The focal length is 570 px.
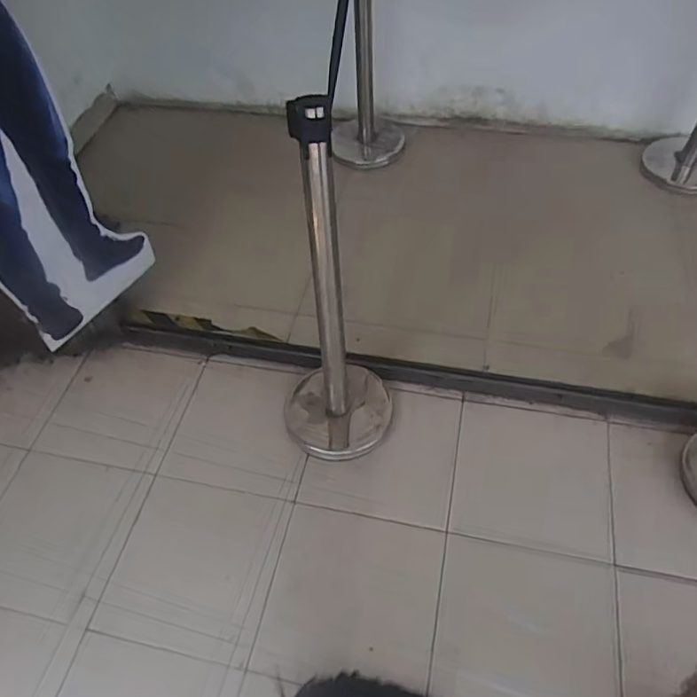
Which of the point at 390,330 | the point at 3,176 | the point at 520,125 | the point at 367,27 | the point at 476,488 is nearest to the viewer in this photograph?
the point at 3,176

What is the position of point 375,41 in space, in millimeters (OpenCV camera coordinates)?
(97, -1098, 2051)

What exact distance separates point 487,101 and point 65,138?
162.6 centimetres

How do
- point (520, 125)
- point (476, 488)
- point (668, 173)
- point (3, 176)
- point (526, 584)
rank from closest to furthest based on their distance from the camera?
point (3, 176) → point (526, 584) → point (476, 488) → point (668, 173) → point (520, 125)

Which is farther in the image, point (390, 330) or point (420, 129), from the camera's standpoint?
point (420, 129)

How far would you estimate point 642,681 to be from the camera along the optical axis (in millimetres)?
1245

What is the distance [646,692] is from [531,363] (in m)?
0.93

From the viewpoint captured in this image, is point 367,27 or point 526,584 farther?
point 367,27

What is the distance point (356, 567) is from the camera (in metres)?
1.43

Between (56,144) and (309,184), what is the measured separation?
2.136 ft

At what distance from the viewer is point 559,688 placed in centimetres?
124.8

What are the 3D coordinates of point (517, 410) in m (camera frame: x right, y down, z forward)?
(0.487, 0.178, 1.654)

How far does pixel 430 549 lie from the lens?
1438 mm

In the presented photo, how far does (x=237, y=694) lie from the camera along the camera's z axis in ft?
4.05

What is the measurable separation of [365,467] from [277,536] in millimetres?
291

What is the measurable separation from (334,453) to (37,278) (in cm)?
88.7

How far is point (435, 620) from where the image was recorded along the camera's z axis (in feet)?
4.43

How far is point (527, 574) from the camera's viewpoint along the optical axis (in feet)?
4.59

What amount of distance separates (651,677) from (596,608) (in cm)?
16.3

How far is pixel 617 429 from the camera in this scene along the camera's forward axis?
5.230ft

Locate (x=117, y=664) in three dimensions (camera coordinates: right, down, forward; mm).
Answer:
(-523, 715, 1299)

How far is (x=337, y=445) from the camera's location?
1.57 m
